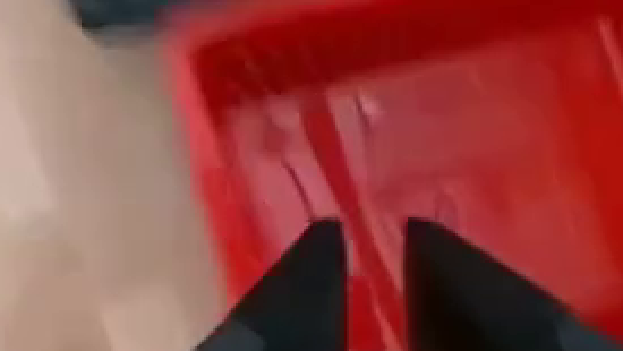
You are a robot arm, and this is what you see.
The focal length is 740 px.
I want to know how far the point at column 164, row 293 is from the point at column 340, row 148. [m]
0.111
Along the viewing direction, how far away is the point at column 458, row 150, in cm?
38.0
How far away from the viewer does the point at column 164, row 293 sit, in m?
0.356
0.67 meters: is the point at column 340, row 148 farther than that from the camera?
no
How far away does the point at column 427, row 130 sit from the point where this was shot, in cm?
37.7
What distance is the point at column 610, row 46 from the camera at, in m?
0.398
